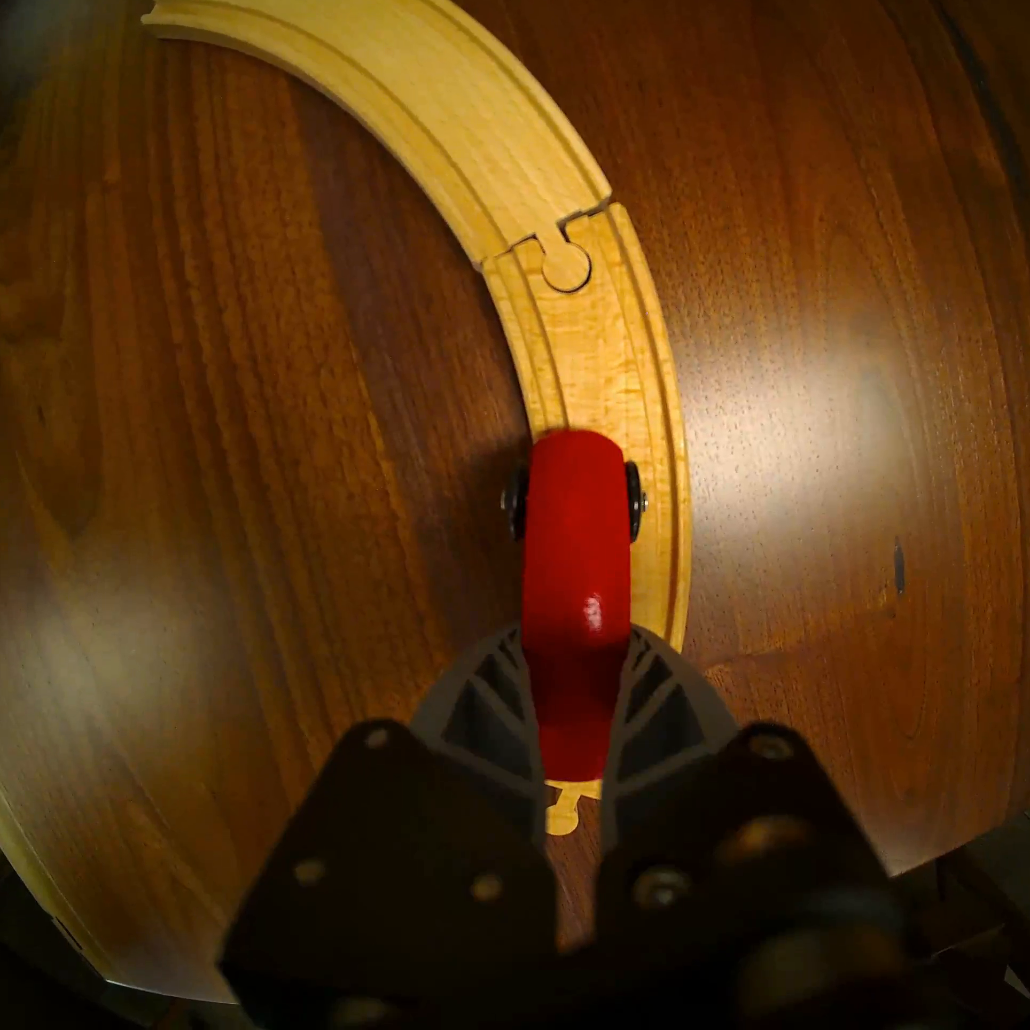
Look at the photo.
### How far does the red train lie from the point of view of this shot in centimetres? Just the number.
10.8

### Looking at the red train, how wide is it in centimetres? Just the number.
2.3

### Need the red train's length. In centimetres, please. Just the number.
7.9

